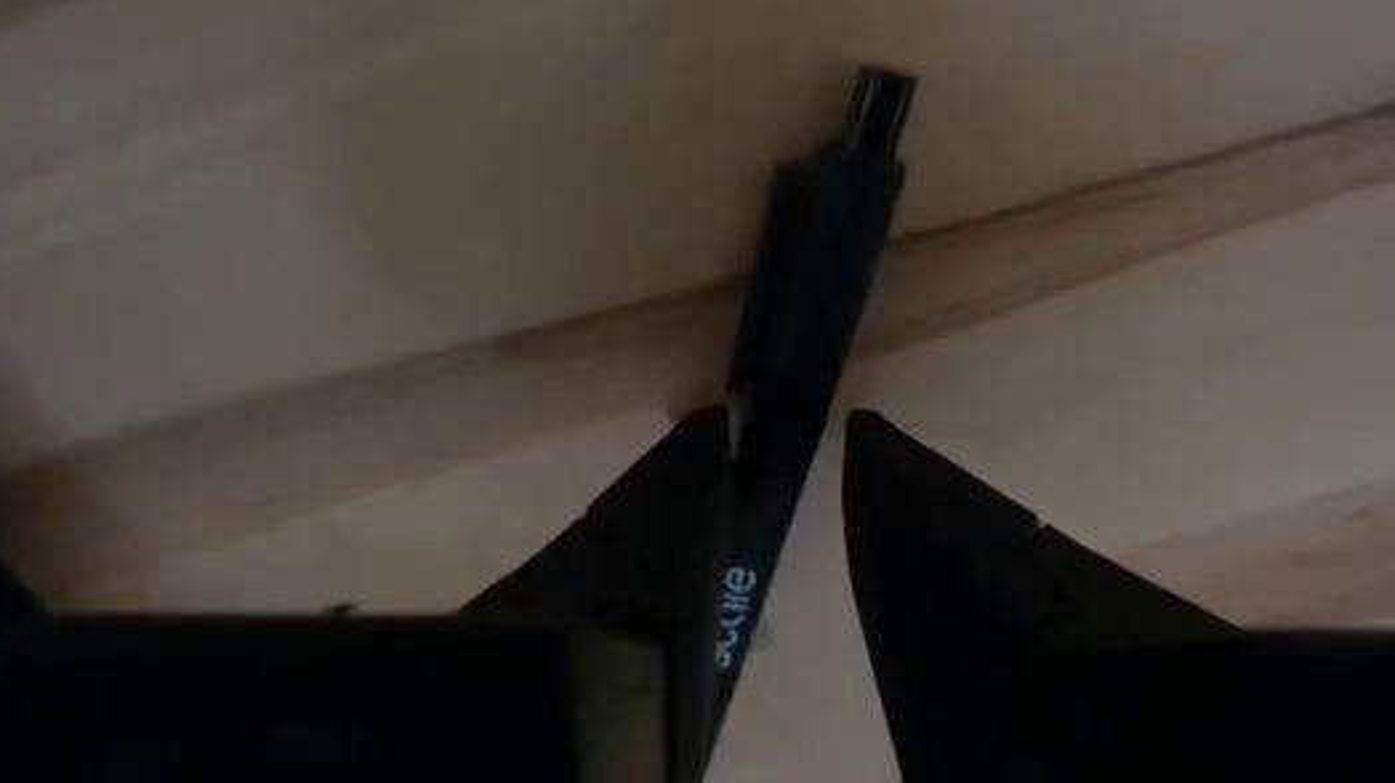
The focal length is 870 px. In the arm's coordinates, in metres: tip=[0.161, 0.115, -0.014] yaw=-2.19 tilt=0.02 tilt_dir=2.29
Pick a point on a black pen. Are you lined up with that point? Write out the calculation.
Black pen: pixel (792, 400)
Spot straight below the gripper: (799, 461)
Offset right in the image ≈ -0.002 m
Offset up in the image ≈ 0.011 m
Image right, in the arm's axes = (cos(yaw), sin(yaw)) = (cos(-2.19), sin(-2.19)) = (-0.580, -0.814)
Image up, in the arm's axes = (-sin(yaw), cos(yaw)) = (0.814, -0.580)
Move = offset right · image right + offset up · image up = -0.002 · (-0.580, -0.814) + 0.011 · (0.814, -0.580) = (0.010, -0.005) m
New position = tip + move = (0.161, 0.115) + (0.010, -0.005) = (0.171, 0.110) m
Distance to move = √(0.010² + (-0.005)²) = 0.011 m
Lined up (within 0.02 m)? 0.011 < 0.02, so yes
